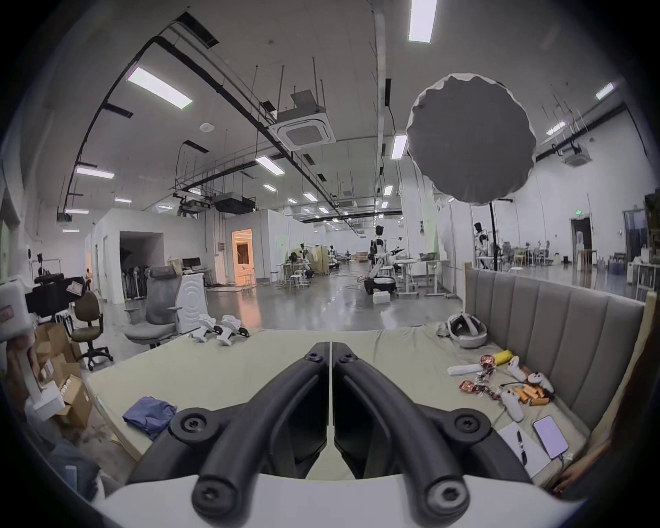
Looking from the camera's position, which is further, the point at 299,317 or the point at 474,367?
the point at 299,317

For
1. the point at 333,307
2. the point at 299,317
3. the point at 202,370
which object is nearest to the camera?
the point at 202,370

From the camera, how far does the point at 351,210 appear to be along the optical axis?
8.50 m

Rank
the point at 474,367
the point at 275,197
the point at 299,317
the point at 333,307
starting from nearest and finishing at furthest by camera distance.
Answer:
1. the point at 474,367
2. the point at 299,317
3. the point at 333,307
4. the point at 275,197

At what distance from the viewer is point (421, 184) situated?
18.836 feet

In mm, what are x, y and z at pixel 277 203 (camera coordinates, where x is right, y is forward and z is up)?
(-2279, 8008, 2643)

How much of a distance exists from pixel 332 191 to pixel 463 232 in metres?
7.06

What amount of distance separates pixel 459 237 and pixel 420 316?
1513 millimetres

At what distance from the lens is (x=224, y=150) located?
18.680 ft

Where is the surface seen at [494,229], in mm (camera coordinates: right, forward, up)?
(1292, 1169, 278)

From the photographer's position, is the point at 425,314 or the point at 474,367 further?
the point at 425,314

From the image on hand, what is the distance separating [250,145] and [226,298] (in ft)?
17.16

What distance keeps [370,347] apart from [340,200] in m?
8.22

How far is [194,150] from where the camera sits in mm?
5207

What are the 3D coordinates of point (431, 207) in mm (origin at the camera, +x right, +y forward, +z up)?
(2211, 3794, 1244)

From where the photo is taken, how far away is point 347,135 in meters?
5.99

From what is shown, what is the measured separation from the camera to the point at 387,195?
7.57 meters

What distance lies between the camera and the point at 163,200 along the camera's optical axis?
5667 millimetres

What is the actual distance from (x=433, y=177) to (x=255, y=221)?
7.53 m

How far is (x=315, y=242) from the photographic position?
8.45 m

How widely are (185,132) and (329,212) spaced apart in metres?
6.58

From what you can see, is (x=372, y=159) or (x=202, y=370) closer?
(x=202, y=370)

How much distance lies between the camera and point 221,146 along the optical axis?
5.46 meters
